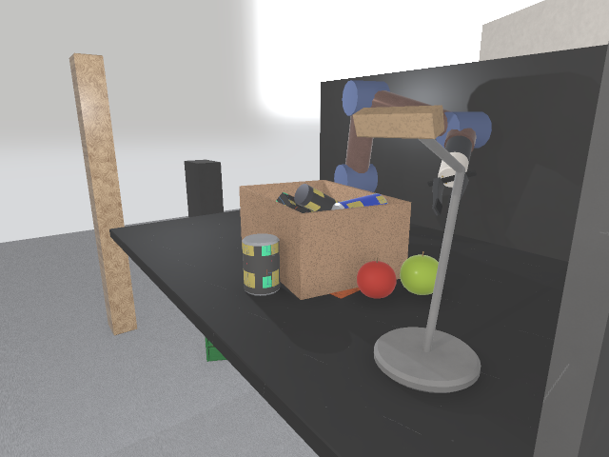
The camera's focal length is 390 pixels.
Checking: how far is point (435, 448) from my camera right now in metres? 0.415 m.
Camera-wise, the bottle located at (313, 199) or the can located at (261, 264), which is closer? The can is in front.
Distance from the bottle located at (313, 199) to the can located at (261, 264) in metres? I'd say 0.211 m.
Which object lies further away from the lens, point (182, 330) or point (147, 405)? The farther one is point (182, 330).
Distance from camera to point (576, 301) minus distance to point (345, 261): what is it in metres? Estimated -0.595 m.
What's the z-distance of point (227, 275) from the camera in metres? I'd estimate 0.888 m.
